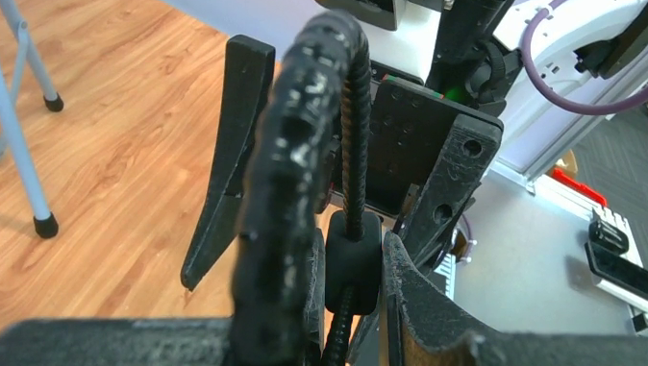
- Give an estimate of the distance between pixel 99,259 and pixel 163,71.
1) 0.590 m
2) 0.350 m
- 2
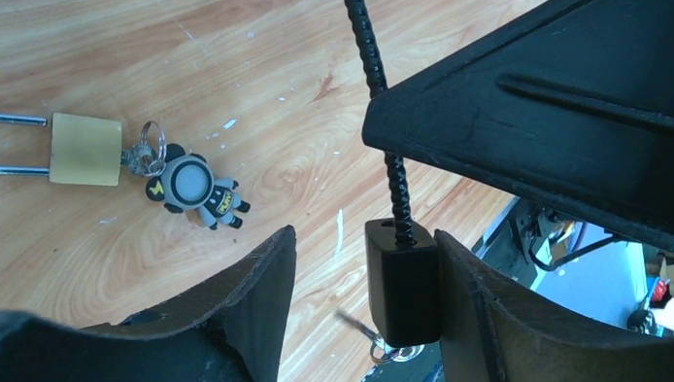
- Give an estimate of the distance between pixel 414,318 and pixel 650,310.
1) 0.911 m
2) 1.827 m
- 1
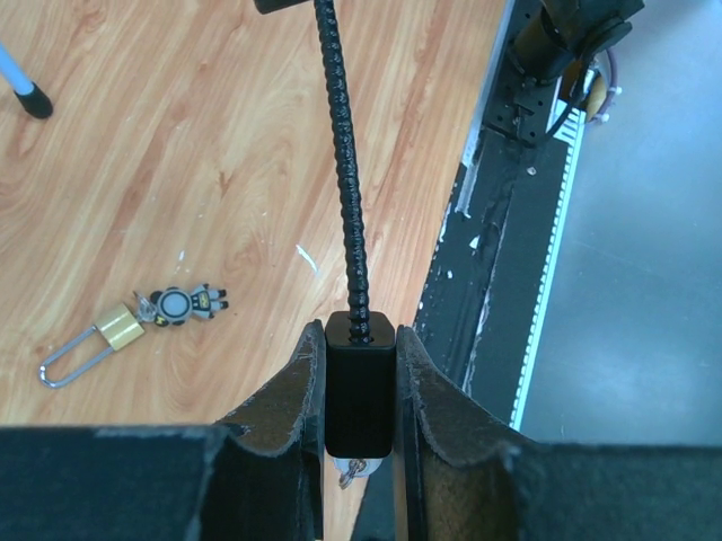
- Give an estimate of the distance between pixel 551,185 and pixel 399,139.
1) 0.112 m
2) 0.073 m
3) 0.047 m
4) 0.172 m
- 4
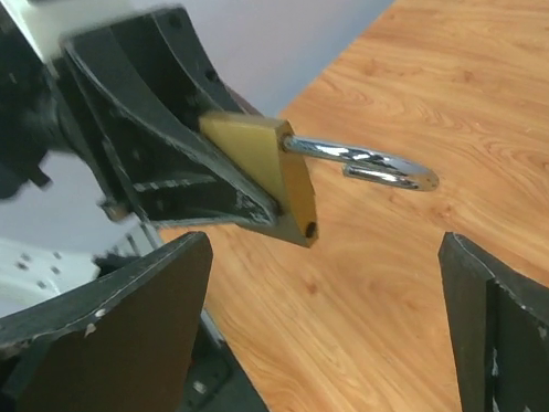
- Give an estimate of the distance between pixel 532,76 and pixel 432,401.
1) 0.748 m
2) 0.401 m
- 2
